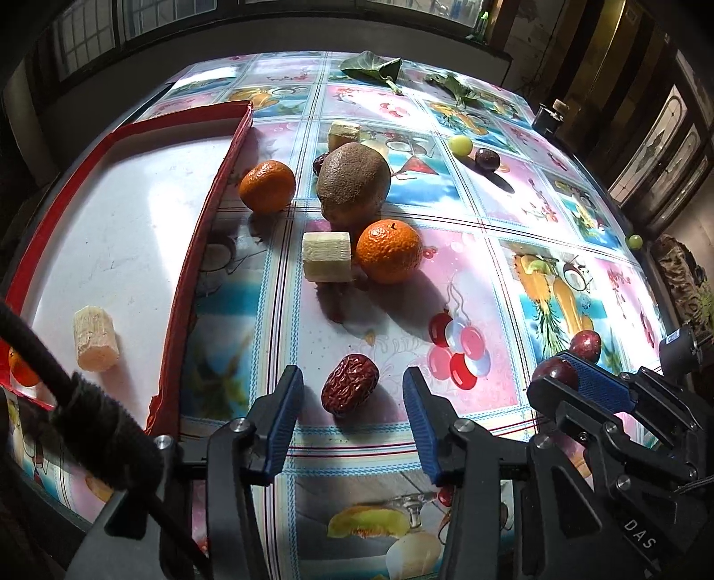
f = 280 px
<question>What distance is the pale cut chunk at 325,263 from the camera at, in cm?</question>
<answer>13.0 centimetres.</answer>
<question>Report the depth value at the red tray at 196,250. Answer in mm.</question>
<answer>123 millimetres.</answer>
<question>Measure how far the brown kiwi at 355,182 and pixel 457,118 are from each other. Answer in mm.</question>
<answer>286 millimetres.</answer>
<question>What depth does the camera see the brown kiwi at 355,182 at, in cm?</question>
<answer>14.5 centimetres.</answer>
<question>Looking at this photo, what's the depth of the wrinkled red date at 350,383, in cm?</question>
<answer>10.9 centimetres.</answer>
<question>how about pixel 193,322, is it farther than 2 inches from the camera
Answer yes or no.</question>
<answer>Yes.</answer>
